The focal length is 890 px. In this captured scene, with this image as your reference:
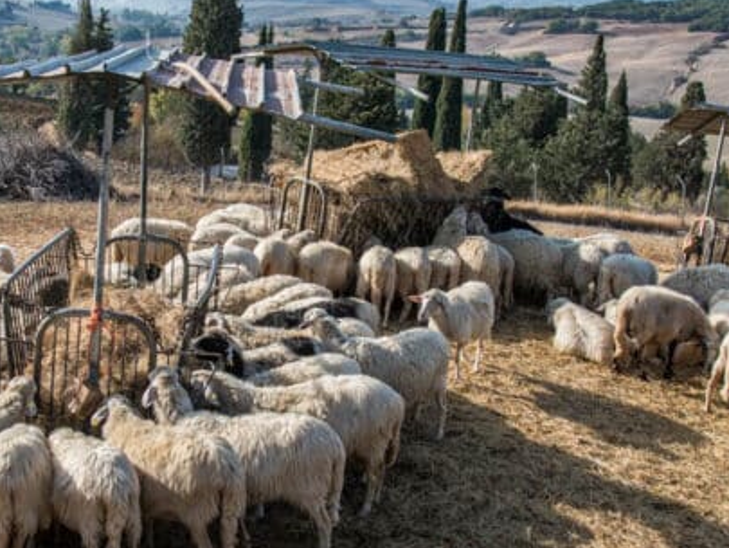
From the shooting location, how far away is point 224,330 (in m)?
8.39

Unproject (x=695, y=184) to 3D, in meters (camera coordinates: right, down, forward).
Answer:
(18.07, -4.87, 48.43)

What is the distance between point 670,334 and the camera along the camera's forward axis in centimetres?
1172

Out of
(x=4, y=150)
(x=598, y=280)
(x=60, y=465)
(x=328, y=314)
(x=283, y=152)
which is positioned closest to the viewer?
(x=60, y=465)

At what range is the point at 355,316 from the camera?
1043cm

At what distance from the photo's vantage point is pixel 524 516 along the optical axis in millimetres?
7632

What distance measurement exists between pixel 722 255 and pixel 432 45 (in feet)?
112

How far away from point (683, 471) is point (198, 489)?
208 inches

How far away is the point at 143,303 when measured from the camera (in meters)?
8.29

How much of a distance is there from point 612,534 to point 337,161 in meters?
10.5

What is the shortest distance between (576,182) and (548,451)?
36779 mm

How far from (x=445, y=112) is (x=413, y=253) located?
3330 centimetres

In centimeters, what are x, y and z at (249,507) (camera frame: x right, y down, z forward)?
(-92, 187, 723)

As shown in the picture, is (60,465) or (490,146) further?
(490,146)

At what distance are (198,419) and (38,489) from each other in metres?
1.24

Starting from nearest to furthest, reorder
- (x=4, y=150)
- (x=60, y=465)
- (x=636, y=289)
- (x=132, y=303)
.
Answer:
(x=60, y=465)
(x=132, y=303)
(x=636, y=289)
(x=4, y=150)

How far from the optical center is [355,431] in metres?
7.26

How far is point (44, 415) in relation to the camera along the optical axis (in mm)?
6924

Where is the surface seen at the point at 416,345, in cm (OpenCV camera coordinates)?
(52, 71, 895)

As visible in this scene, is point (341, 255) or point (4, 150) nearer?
point (341, 255)

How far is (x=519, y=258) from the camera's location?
15.3 metres

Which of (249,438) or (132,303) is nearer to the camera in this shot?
(249,438)

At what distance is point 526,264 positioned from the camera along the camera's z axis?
1526cm
